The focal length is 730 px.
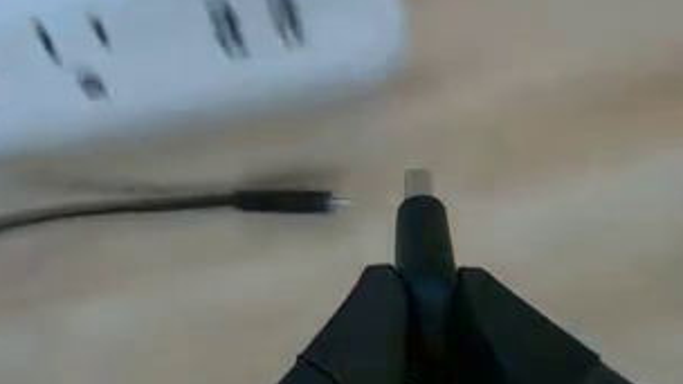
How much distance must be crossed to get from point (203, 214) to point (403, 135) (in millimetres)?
69

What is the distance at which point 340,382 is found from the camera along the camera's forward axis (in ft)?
0.23

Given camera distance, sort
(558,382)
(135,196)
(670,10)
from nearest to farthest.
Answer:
(558,382) < (670,10) < (135,196)

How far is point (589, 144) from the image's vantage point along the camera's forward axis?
23.0 centimetres

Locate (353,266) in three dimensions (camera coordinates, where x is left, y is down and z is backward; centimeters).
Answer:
(-0.4, 2.5, -25.1)

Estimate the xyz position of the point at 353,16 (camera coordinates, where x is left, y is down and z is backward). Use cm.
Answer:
(-0.3, -4.5, -18.5)

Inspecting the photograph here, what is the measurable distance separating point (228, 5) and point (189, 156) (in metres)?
0.07

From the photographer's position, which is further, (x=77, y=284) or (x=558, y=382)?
(x=77, y=284)

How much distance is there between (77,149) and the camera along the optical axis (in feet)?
0.73

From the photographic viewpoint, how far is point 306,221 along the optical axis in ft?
0.79

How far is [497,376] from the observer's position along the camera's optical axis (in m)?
0.07

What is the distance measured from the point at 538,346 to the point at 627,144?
0.17 metres

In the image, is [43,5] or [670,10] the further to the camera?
[670,10]

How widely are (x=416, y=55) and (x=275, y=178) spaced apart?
2.33 inches

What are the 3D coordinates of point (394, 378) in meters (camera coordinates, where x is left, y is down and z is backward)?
(-0.005, 0.018, -0.070)

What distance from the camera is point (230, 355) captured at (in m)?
0.27

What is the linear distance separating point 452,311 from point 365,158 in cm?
14.1

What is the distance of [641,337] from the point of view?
279 mm

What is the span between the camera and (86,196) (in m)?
0.23

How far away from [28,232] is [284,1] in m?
0.12

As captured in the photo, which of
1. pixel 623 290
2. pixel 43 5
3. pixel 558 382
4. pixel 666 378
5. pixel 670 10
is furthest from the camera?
pixel 666 378

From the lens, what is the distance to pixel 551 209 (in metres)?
0.24
